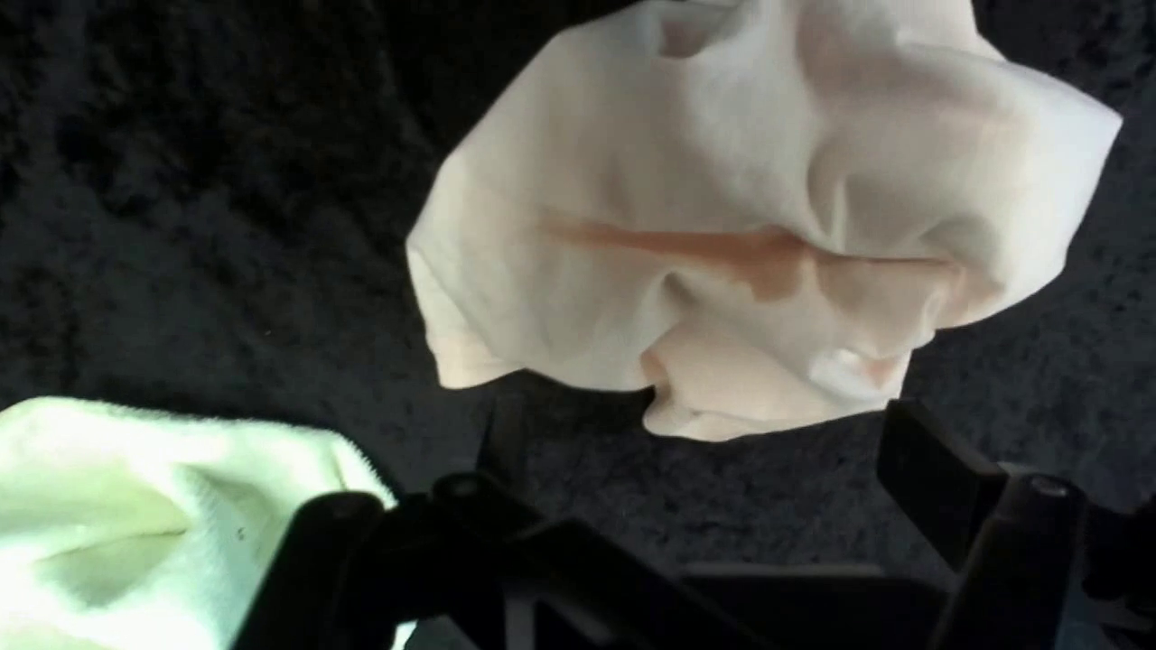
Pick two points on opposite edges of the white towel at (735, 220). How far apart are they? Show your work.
True span ≈ 21.0 cm
Endpoints: (419, 220), (1080, 220)
Span in the image = 1080 - 419 = 661 px
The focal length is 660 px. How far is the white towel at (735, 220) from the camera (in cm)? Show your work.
Depth = focal length × true span / span in the image = 660 × 21.0 / 661 = 21.0 cm
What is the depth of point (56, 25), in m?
0.234
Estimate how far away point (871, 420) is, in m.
0.310
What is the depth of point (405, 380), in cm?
28.3
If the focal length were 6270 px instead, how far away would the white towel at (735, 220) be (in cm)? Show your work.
Depth = focal length × true span / span in the image = 6270 × 21.0 / 661 = 199.2 cm
